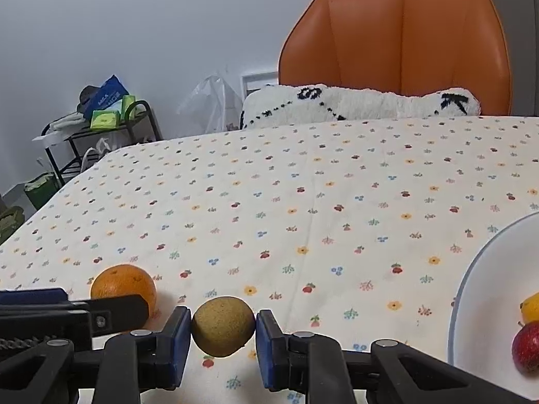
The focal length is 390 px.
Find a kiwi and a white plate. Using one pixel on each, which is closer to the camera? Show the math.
Kiwi: pixel (224, 320), depth ~ 12.7 cm
White plate: pixel (488, 297), depth ~ 14.8 cm
Depths: 12.7 < 14.8
Closer to the camera: kiwi
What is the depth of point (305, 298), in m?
0.222
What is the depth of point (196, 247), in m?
0.292
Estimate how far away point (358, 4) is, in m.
0.649
